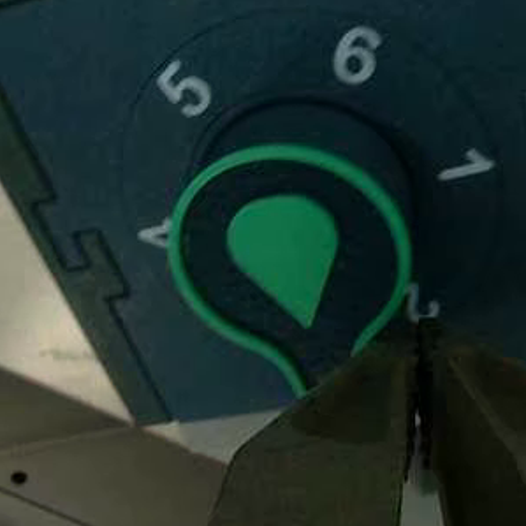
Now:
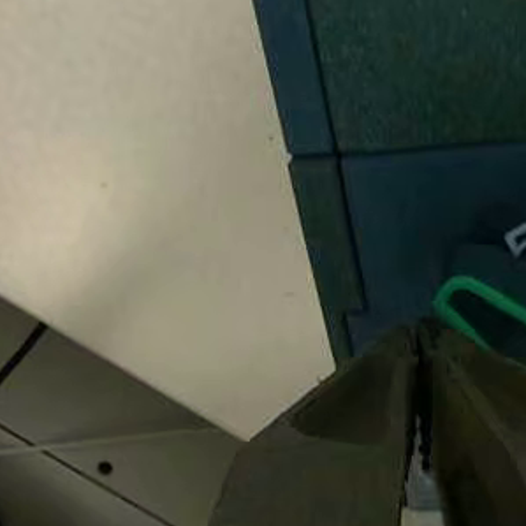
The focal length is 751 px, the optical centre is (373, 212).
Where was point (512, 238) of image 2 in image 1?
[166, 81]
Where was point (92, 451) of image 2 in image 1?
[3, 462]
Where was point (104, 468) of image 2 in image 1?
[18, 478]
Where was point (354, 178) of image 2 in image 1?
out of view
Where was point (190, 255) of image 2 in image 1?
out of view
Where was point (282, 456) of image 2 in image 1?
on the gripper
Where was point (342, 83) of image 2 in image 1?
out of view
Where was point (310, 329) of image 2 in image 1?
hidden
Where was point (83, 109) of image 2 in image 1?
out of view
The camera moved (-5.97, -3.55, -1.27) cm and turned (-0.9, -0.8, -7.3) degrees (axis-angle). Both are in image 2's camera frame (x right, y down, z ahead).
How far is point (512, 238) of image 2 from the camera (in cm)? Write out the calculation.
Match in image 1: (166, 81)
Lens distortion: small
Corrected for the turn = (166, 81) rotated by (0.9, 0.8, 7.3) degrees = (196, 45)
Parallax in x = 196 - 512 = -316 px
Pixels from centre = 196 - 373 = -177 px
Depth = (focal length * move right - pixels from centre * move ahead) / parallax = (751 * (-5.97) - (-177) * (-1.27)) / (-316) = (-4483.47 - 224.79) / (-316) = -4708.26 / (-316) = 14.9 cm
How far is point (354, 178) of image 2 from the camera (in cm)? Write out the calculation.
Match in image 1: out of view, so can't triangulate
Estimated depth ~ 14.8 cm
